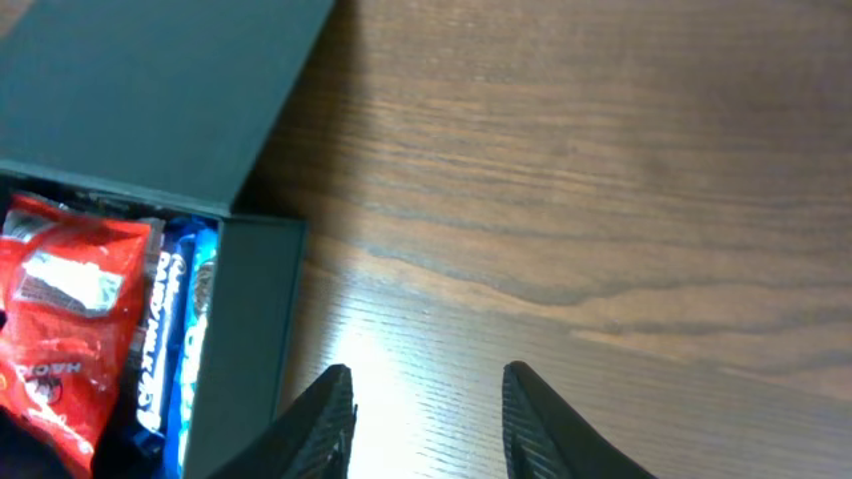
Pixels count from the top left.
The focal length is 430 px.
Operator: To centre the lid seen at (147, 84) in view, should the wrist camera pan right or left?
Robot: left
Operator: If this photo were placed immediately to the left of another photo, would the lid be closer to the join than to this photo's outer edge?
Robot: no
